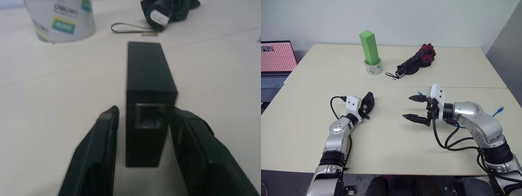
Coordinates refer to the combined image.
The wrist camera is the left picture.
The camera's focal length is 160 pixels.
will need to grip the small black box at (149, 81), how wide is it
22 mm

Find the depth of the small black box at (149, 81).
76 mm

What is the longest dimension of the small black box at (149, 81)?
79 mm

